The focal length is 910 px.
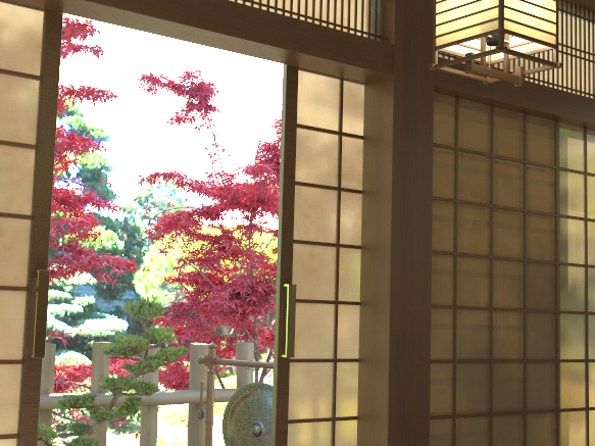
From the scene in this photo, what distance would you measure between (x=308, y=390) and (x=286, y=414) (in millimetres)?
159

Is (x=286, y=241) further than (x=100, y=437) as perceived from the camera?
No

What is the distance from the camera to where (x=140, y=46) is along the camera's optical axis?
33.6ft

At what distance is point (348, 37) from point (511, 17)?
1.69 meters

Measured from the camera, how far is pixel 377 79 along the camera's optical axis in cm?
406

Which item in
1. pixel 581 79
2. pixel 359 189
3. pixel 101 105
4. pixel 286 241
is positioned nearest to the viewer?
pixel 286 241

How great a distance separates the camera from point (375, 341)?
395 cm

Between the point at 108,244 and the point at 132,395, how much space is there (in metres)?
4.64

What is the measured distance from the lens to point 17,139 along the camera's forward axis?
3.11 metres

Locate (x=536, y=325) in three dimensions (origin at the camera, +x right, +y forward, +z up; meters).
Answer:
(1.20, 4.65, -0.51)

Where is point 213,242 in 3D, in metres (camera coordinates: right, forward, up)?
(-0.79, 8.48, -0.18)

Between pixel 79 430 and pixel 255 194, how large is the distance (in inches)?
110

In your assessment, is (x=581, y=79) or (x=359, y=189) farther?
(x=581, y=79)

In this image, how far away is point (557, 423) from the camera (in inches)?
185

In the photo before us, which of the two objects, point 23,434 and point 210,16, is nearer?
point 23,434

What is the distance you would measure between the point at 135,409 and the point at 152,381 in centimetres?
82

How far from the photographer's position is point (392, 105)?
398 centimetres

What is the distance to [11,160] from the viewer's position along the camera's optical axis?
10.1ft

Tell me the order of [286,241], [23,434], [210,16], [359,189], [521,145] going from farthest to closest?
[521,145] > [359,189] > [286,241] > [210,16] > [23,434]

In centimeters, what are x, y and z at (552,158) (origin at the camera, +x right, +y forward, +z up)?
(133, 482, 34)

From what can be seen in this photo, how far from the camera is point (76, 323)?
9.69m

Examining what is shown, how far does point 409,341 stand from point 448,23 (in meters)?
1.94

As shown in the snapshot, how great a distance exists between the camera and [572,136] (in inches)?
194
